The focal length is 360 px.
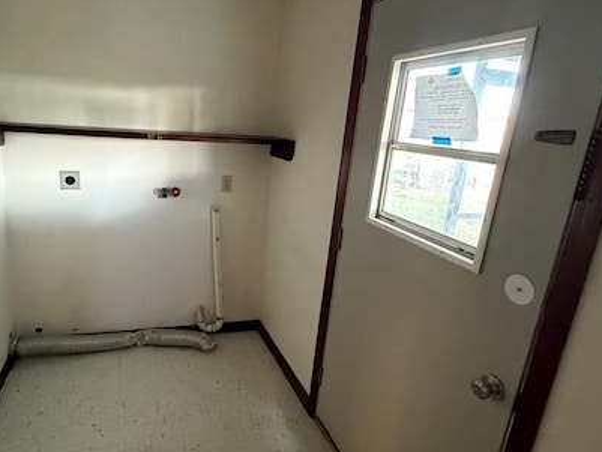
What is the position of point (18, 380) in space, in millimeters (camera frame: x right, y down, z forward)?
(-1647, 899, 1849)

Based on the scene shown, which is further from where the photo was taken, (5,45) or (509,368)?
(5,45)

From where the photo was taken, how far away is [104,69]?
6.13ft

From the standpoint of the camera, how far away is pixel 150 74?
1986mm

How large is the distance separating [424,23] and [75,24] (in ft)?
5.79

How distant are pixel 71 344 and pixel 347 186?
6.38 ft

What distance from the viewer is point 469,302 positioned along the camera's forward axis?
3.90 ft

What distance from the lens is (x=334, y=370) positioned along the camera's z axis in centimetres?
184

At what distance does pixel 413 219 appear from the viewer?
4.58ft

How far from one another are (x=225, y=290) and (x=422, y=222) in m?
1.64

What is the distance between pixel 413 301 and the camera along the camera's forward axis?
137cm

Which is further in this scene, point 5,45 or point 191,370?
point 191,370

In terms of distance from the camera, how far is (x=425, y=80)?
1318 millimetres

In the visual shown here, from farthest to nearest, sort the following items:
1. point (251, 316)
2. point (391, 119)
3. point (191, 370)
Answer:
1. point (251, 316)
2. point (191, 370)
3. point (391, 119)

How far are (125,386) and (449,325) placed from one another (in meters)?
1.77

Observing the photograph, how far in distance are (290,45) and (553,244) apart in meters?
1.77

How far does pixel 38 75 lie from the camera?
1.72 meters

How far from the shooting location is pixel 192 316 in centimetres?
254

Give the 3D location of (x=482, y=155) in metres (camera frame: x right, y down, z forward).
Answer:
(0.50, -0.21, 1.14)

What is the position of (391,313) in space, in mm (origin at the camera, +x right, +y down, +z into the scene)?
(314, 326, 1474)

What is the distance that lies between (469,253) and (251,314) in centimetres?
188

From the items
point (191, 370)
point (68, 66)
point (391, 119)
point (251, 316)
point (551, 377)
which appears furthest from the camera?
point (251, 316)

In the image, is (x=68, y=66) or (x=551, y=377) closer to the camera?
(x=551, y=377)
